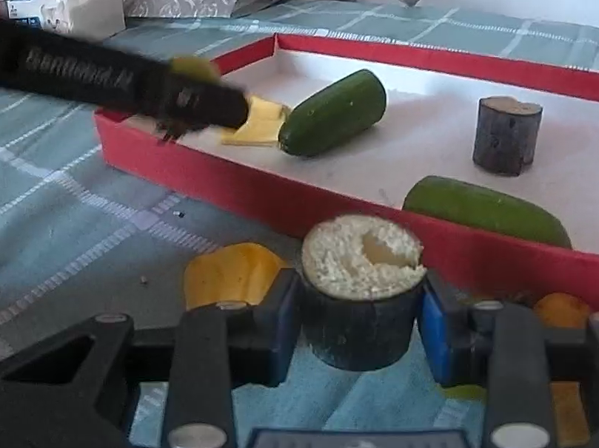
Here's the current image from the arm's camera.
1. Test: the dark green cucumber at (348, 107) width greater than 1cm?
Yes
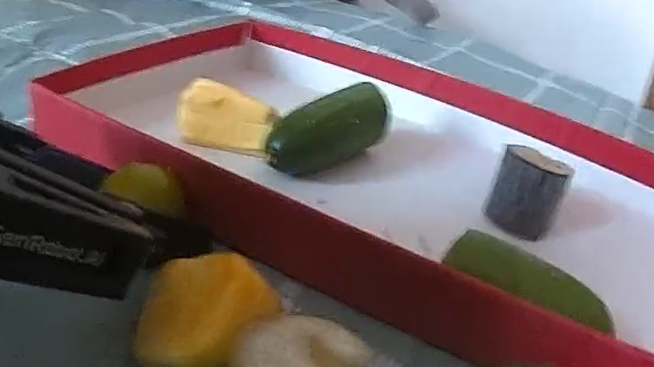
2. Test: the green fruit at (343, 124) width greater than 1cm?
Yes
